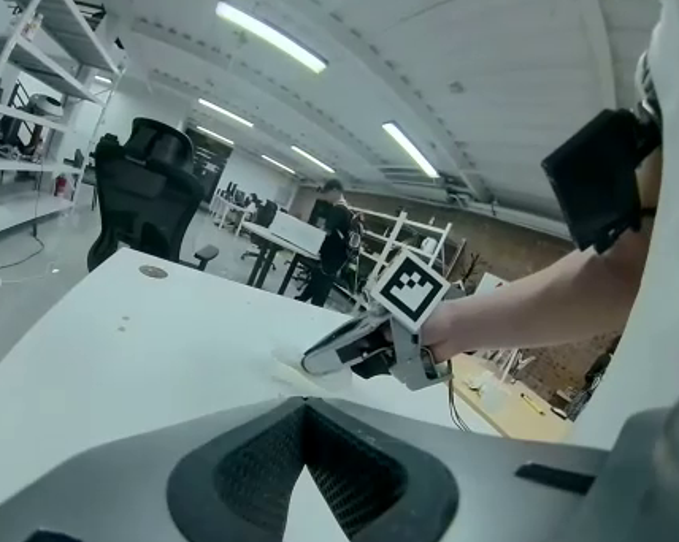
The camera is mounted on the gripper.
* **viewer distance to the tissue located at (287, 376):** 32.4cm.
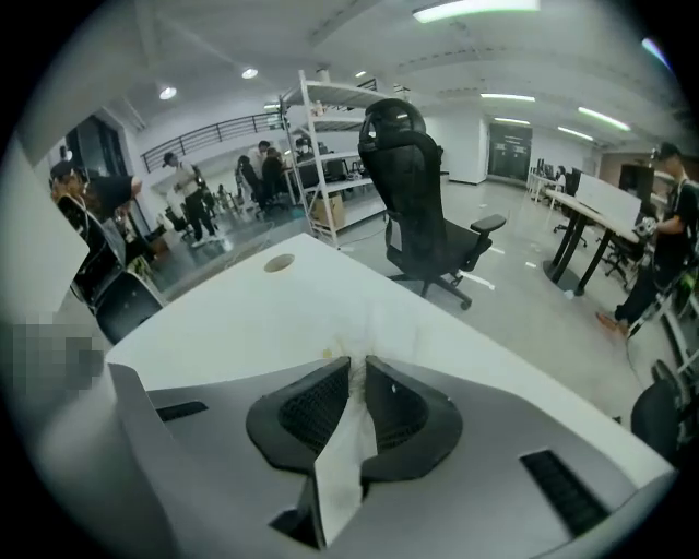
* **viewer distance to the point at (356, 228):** 232.2cm.
